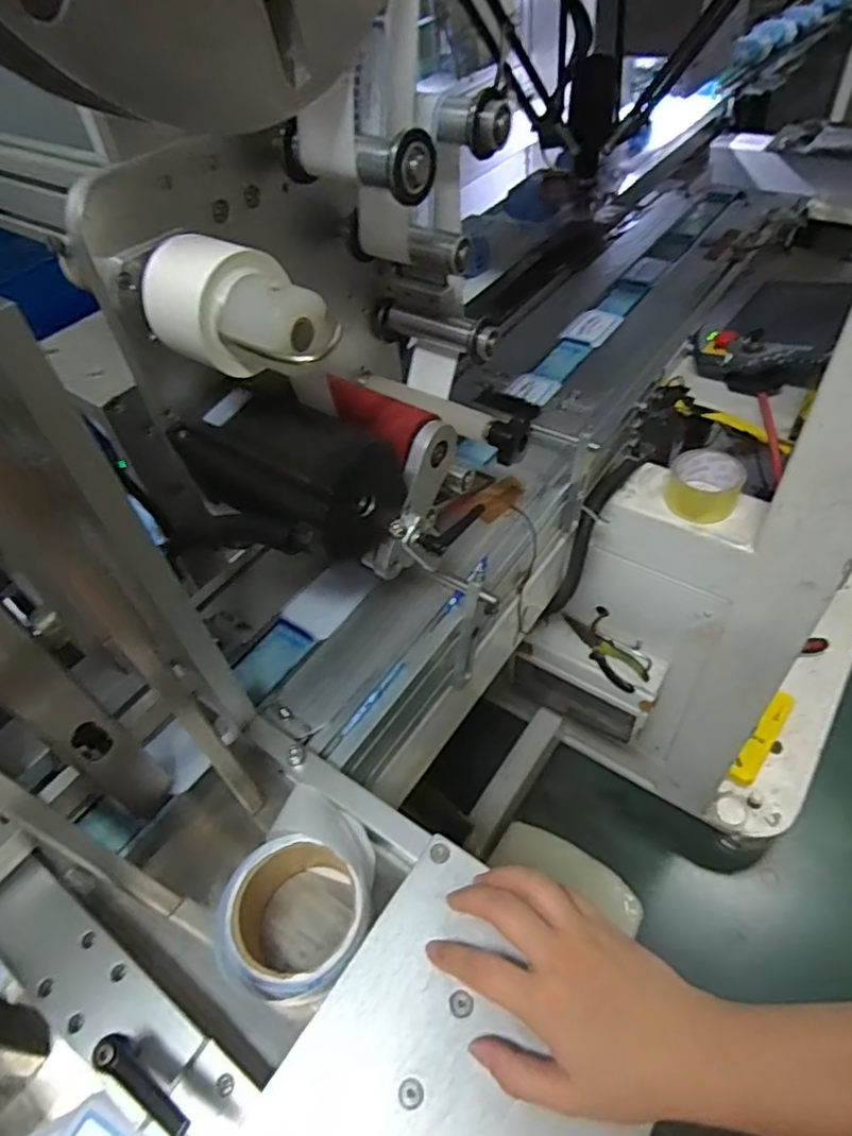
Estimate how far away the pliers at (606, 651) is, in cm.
100.7
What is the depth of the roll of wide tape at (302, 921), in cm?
43.1
